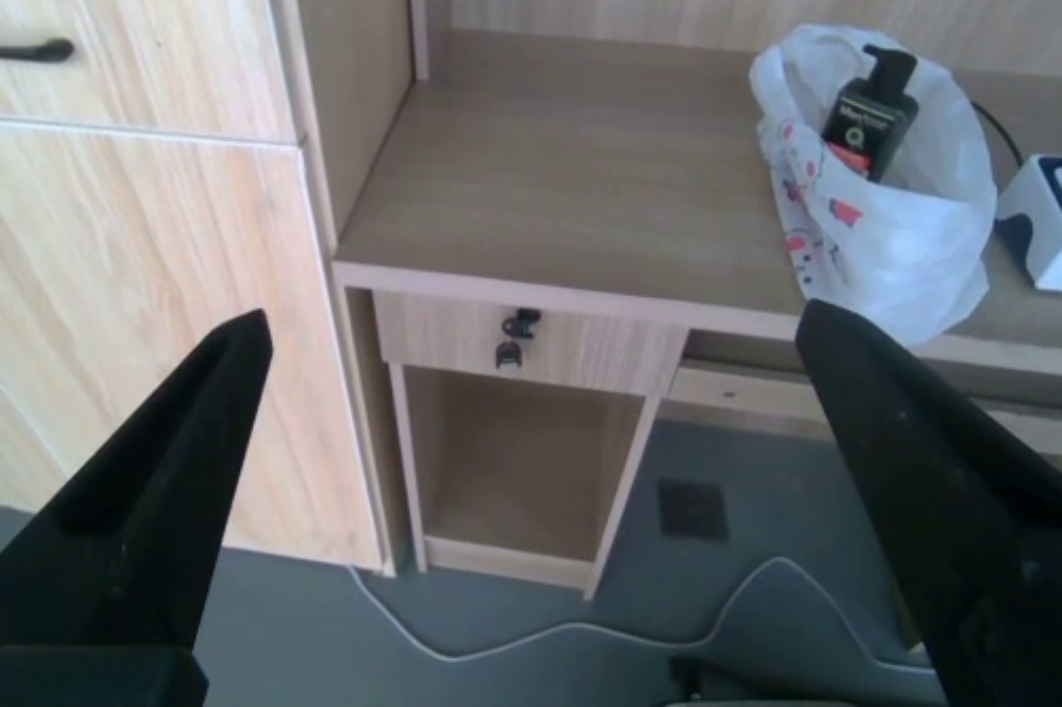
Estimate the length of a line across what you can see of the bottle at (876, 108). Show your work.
Actual size ≈ 5.5 cm
Edges: (843, 91), (906, 125)
Size in the image = sqrt((906 - 843)^2 + (125 - 91)^2) = 72 px
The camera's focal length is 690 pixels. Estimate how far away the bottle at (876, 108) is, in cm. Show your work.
Depth = focal length * actual size / size in the image = 690 * 5.5 / 72 = 52.7 cm
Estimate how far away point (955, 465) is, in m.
0.088
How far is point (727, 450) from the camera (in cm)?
112.3
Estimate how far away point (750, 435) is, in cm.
113.9
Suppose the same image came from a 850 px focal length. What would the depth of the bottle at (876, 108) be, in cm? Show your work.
Depth = focal length * actual size / size in the image = 850 * 5.5 / 72 = 64.9 cm
